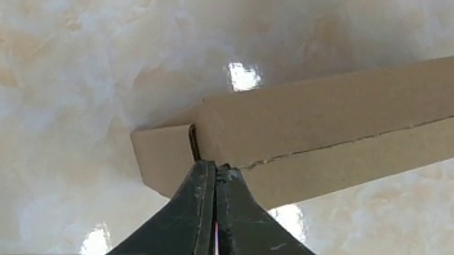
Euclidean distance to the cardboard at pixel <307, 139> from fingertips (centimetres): 3.0
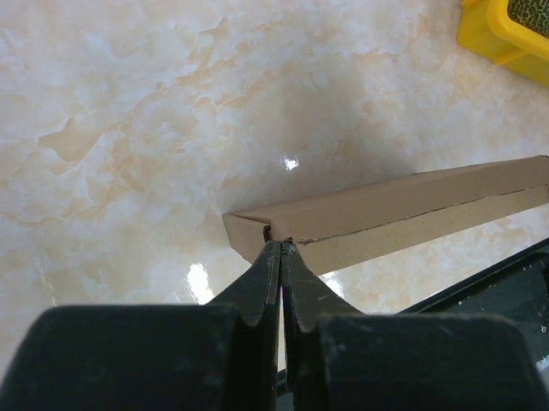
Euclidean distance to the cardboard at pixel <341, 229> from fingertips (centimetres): 2.9
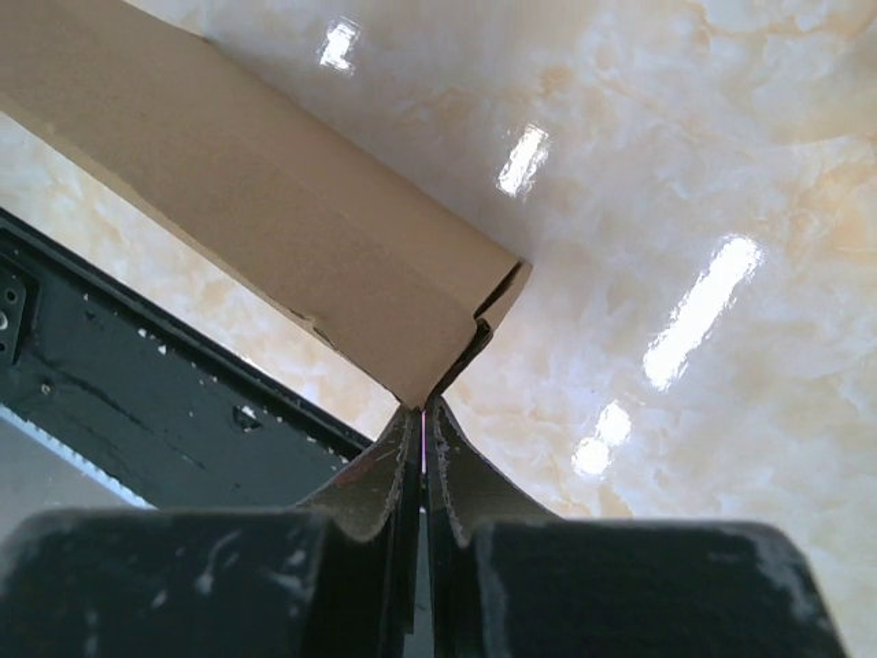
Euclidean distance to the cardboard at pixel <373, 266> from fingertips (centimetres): 4.1
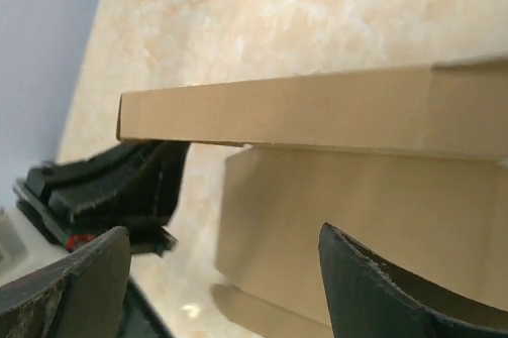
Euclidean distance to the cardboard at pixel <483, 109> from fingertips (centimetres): 9.7
